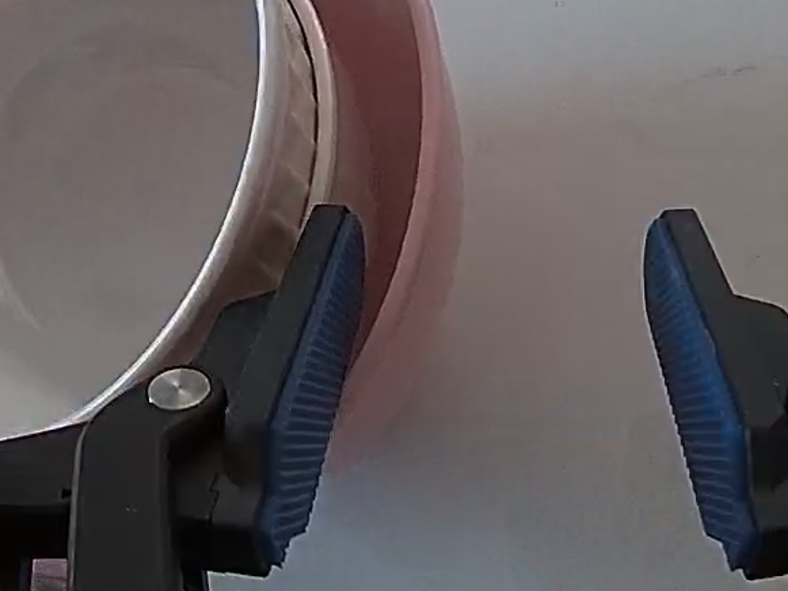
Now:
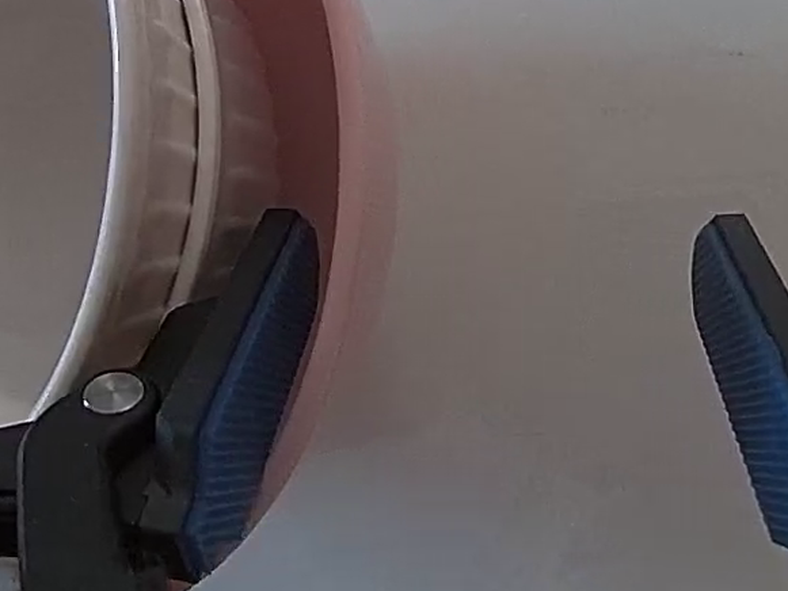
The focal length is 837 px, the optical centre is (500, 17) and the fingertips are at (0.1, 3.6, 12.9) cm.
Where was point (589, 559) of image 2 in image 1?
[679, 552]
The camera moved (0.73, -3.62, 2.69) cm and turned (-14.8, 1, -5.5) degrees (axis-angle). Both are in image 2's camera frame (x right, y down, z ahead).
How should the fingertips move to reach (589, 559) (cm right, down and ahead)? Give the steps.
Match in image 1: (679, 552)
Lens distortion: large, but it has little effect on this depth
Corrected for the turn = (679, 552) rotated by (14.8, -1, 5.5) degrees = (608, 296)
Disparity in y = 296 - 559 = -263 px
Pixels from centre = 296 - 17 = 279 px
Depth = (focal length * move down - pixels from centre * move ahead) / disparity = (837 * (-3.62) - 279 * 2.69) / (-263) = (-3029.94 - 750.51) / (-263) = -3780.45 / (-263) = 14.4 cm
Right of the camera ≈ 1.8 cm
Down from the camera ≈ 11.0 cm
Offset = (right, down, depth) - fingertips = (1.8, 11.0, 14.4) - (0.1, 3.6, 12.9) = (1.7, 7.4, 1.5) cm
Is that point where the fingertips would close? no
